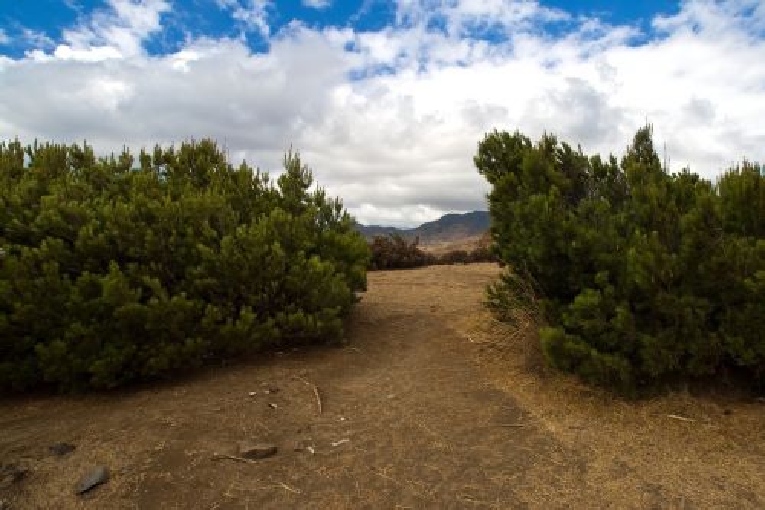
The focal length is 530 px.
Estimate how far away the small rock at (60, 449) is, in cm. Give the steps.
Edge pixels: (49, 452), (75, 445)
Real size ~ 20.9 cm
Apparent size = sqrt((75 - 49)**2 + (452 - 445)**2) = 27 px
Distance = focal length * real size / apparent size = 530 * 20.9 / 27 = 410.3 cm
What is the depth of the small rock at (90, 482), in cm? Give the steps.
Edge pixels: (76, 489), (109, 471)
Real size ~ 26.2 cm
Apparent size = sqrt((109 - 76)**2 + (489 - 471)**2) = 38 px
Distance = focal length * real size / apparent size = 530 * 26.2 / 38 = 365.4 cm
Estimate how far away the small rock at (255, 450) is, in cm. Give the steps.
Edge pixels: (238, 450), (277, 452)
Real size ~ 29.4 cm
Apparent size = sqrt((277 - 238)**2 + (452 - 450)**2) = 39 px
Distance = focal length * real size / apparent size = 530 * 29.4 / 39 = 399.5 cm
